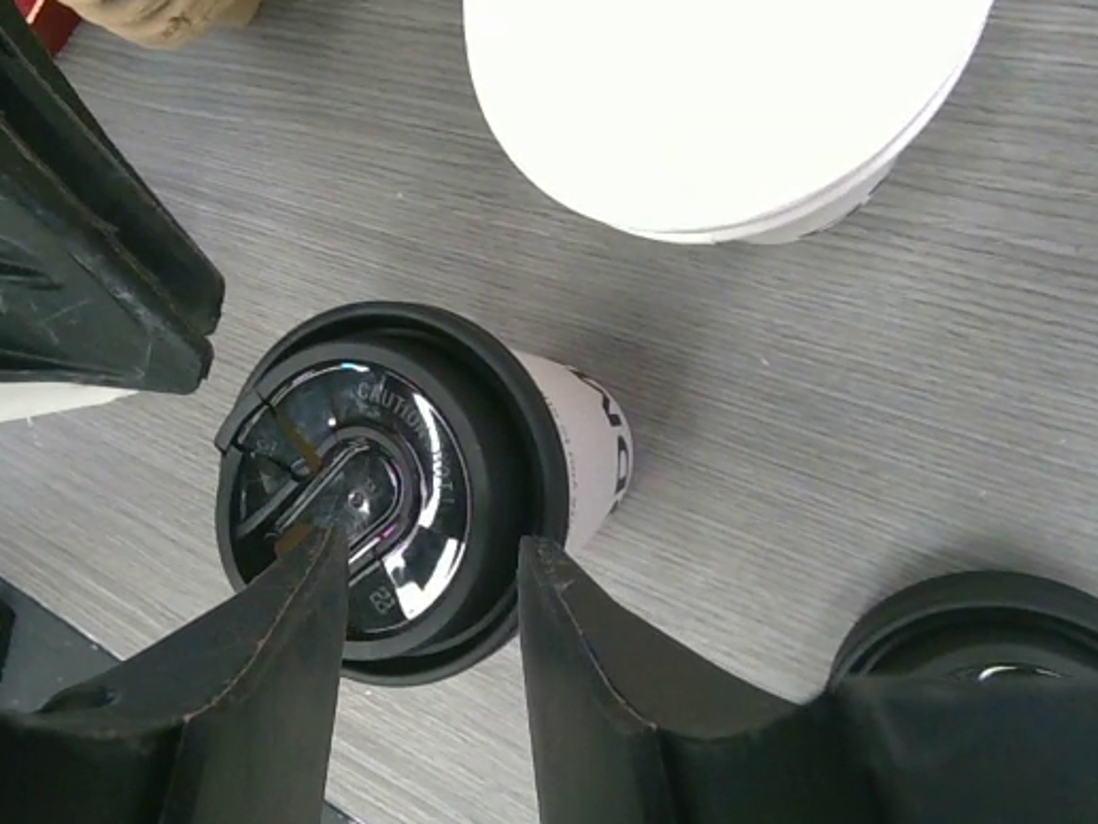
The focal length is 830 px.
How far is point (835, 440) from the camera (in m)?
0.25
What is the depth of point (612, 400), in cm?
27.9
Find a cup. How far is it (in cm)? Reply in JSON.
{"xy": [391, 425], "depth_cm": 17.6}
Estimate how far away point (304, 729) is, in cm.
10.4
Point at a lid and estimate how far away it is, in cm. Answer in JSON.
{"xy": [684, 90], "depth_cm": 14.1}
